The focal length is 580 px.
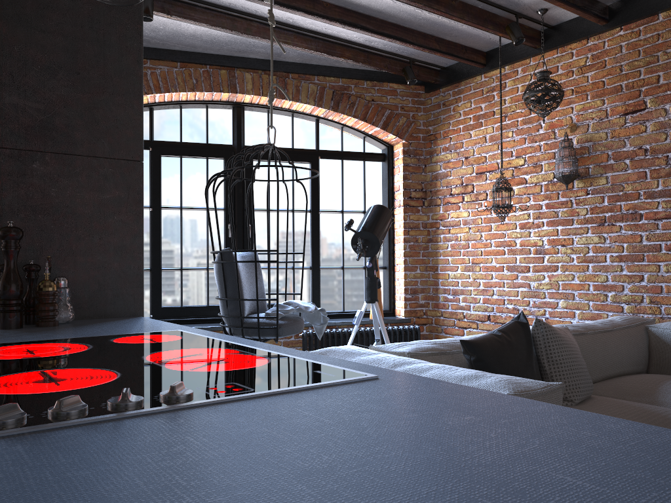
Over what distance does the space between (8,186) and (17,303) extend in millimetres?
367

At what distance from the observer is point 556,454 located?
0.48 meters

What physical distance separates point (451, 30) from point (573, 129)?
1147 millimetres

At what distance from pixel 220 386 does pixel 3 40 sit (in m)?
1.44

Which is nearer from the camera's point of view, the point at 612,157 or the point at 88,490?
the point at 88,490

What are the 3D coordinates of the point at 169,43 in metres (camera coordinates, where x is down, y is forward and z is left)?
(-1.64, 4.49, 1.28)

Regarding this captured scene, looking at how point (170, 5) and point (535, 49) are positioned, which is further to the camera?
point (535, 49)

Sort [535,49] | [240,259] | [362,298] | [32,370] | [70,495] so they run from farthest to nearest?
[362,298]
[535,49]
[240,259]
[32,370]
[70,495]

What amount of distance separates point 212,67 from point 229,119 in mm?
39021

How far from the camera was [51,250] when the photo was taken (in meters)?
1.72

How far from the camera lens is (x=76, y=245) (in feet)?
5.78

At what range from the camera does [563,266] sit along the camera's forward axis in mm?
4202

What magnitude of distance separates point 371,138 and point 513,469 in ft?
16.8

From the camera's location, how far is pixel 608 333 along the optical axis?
3201mm

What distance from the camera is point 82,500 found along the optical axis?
1.30 feet

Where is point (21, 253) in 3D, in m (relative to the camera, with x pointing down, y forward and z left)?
(0.00, 1.67, 0.90)

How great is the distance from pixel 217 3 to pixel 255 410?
12.2 feet

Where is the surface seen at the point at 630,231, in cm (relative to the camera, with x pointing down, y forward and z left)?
(-16, 382, -193)

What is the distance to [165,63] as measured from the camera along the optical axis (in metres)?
4.64

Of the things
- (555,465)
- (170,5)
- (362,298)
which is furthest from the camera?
(362,298)

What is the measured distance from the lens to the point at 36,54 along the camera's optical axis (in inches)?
67.1

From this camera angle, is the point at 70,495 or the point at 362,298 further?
the point at 362,298

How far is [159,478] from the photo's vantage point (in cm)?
44
